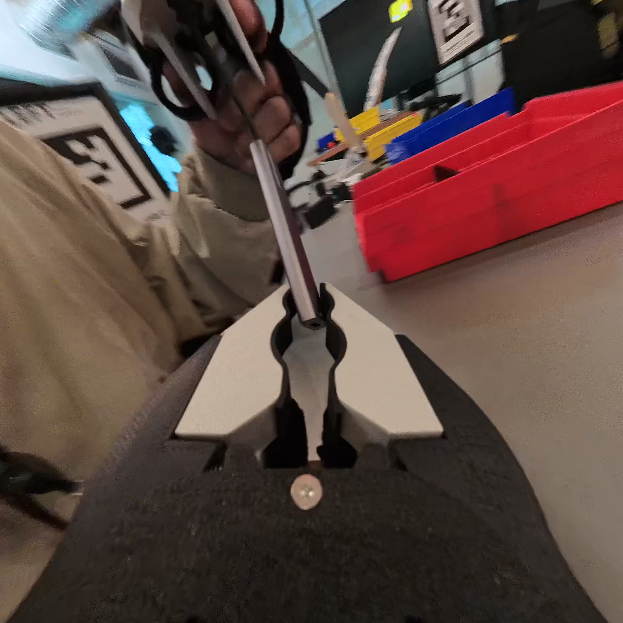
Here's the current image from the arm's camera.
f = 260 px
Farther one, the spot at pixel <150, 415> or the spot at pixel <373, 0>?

the spot at pixel <373, 0>

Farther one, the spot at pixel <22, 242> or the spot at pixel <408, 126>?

the spot at pixel <408, 126>

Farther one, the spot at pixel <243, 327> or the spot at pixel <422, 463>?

the spot at pixel <243, 327>

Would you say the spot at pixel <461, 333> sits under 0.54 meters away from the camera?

yep

